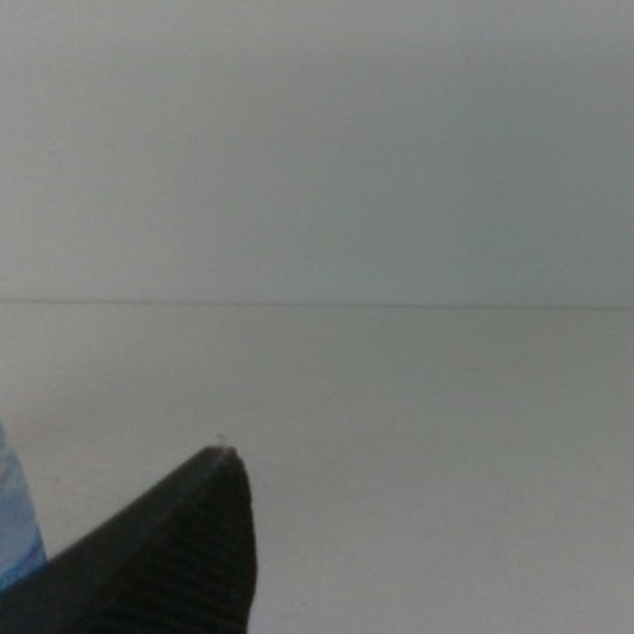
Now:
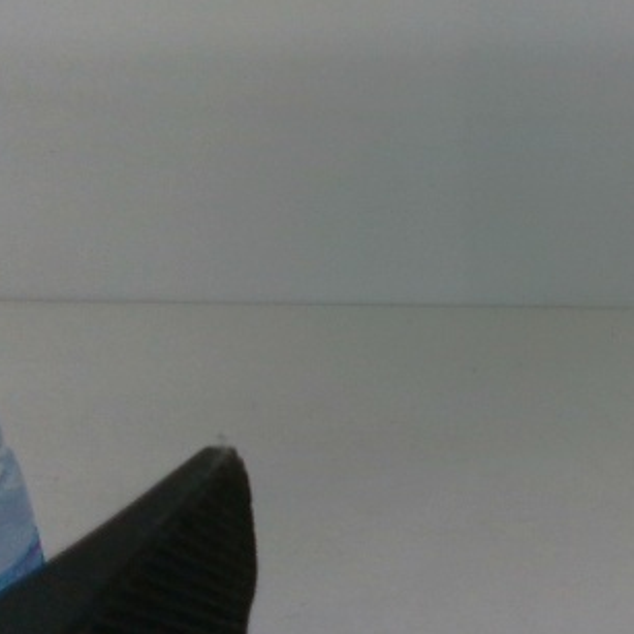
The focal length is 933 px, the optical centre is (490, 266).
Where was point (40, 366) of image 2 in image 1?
[40, 367]
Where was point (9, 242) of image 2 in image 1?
[9, 243]
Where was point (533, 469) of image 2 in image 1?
[533, 470]
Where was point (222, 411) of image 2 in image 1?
[222, 412]
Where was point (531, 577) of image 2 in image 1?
[532, 577]
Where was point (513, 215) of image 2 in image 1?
[513, 216]
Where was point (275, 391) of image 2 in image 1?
[276, 392]
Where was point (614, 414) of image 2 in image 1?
[614, 414]
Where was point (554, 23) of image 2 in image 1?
[554, 25]
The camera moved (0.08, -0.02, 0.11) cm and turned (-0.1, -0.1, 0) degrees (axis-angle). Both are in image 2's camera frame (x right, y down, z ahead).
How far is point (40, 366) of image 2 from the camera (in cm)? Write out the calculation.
In image 1: (40, 367)
Lens distortion: small
Without the rotation = (40, 367) rotated by (0.1, 0.1, 0) degrees = (42, 365)
Shift in x = 42 - 40 = 2 px, too small to triangulate
Estimated depth: about 58.3 cm
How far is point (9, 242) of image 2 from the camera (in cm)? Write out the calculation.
In image 1: (9, 243)
Lens distortion: small
Without the rotation = (9, 243) rotated by (0.1, 0.1, 0) degrees = (11, 241)
Shift in x = 11 - 9 = 2 px, too small to triangulate
Estimated depth: about 68.1 cm
